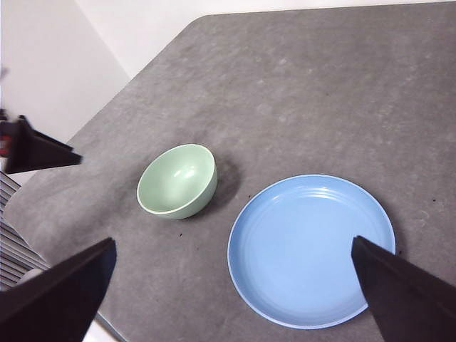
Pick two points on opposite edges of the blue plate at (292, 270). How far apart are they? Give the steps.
True size: about 19.7 cm
Edge pixels: (272, 321), (344, 179)
Size in the image = sqrt((344 - 272)^2 + (321 - 179)^2) = 159 px
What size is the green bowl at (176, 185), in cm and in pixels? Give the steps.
True size: about 13.4 cm
Edge pixels: (150, 212), (210, 151)
Size in the image = sqrt((210 - 150)^2 + (212 - 151)^2) = 86 px
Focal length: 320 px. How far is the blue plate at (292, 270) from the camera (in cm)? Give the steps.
Depth = focal length * true size / size in the image = 320 * 19.7 / 159 = 39.6 cm
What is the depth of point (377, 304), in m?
0.105
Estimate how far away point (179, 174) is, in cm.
57.0
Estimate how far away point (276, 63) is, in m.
0.691
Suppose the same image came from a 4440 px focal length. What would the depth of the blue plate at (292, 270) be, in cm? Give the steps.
Depth = focal length * true size / size in the image = 4440 * 19.7 / 159 = 550.1 cm
